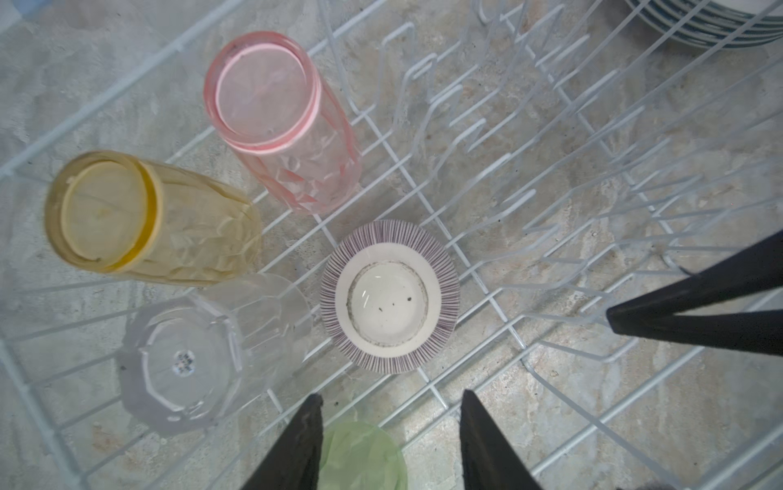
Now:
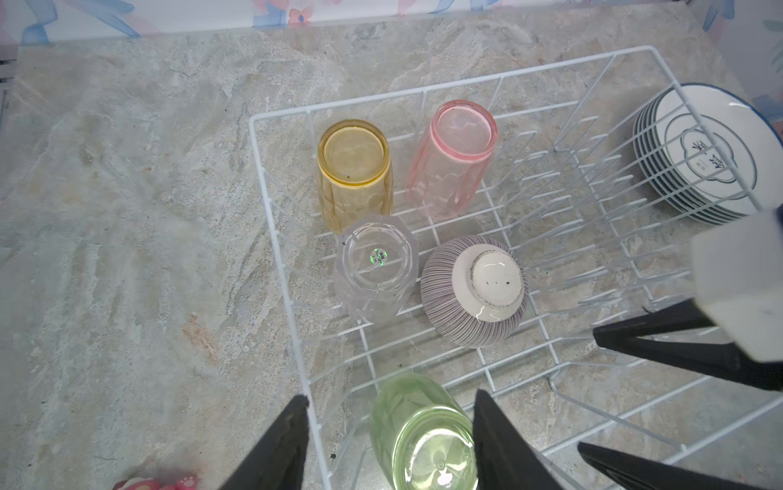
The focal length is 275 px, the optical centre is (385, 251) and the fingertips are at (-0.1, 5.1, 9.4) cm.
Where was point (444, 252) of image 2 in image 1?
[326, 272]
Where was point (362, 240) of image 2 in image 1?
[158, 345]
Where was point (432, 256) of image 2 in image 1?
[323, 274]
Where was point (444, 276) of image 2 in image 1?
[329, 310]
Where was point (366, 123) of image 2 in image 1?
[103, 154]
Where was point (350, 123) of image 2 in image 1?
[83, 163]
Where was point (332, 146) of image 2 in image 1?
[71, 214]
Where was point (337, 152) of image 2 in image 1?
[77, 223]
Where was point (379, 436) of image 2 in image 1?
out of view
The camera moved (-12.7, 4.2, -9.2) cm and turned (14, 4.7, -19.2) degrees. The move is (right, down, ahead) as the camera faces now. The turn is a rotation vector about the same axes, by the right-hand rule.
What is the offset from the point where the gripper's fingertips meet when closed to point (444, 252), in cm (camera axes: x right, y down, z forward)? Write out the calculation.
Same point in image 1: (326, 272)
Lens distortion: small
Corrected for the turn = (326, 272) rotated by (-14, -4.7, 19.2) degrees = (284, 316)
Parallax in x = 284 - 444 = -160 px
Pixels from centre = 284 - 385 = -101 px
Depth = (focal length * move right - pixels from centre * move ahead) / parallax = (275 * (-12.7) - (-101) * (-9.2)) / (-160) = (-3492.5 - 929.2) / (-160) = -4421.7 / (-160) = 27.6 cm
Right of the camera = (x - centre x) * depth / focal length = (444 - 385) * 27.6 / 275 = 5.9 cm
Down from the camera = (y - centre y) * depth / focal length = (252 - 251) * 27.6 / 275 = 0.1 cm
From the fingertips = (right, down, depth) - fingertips = (5.9, 0.1, 27.6) - (-0.1, 5.1, 9.4) = (6.0, -5.0, 18.2) cm
Between the fingers? no
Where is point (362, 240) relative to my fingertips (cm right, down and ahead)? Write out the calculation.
Same point in image 1: (158, 345)
Lens distortion: small
Corrected for the turn = (158, 345) rotated by (-14, -4.7, 19.2) degrees = (60, 335)
Parallax in x = 60 - 362 = -302 px
Pixels from centre = 60 - 385 = -325 px
Depth = (focal length * move right - pixels from centre * move ahead) / parallax = (275 * (-12.7) - (-325) * (-9.2)) / (-302) = (-3492.5 - 2990) / (-302) = -6482.5 / (-302) = 21.5 cm
Right of the camera = (x - centre x) * depth / focal length = (362 - 385) * 21.5 / 275 = -1.8 cm
Down from the camera = (y - centre y) * depth / focal length = (240 - 251) * 21.5 / 275 = -0.9 cm
From the fingertips = (right, down, depth) - fingertips = (-1.8, -0.9, 21.5) - (-0.1, 5.1, 9.4) = (-1.7, -6.0, 12.1) cm
Between the fingers? no
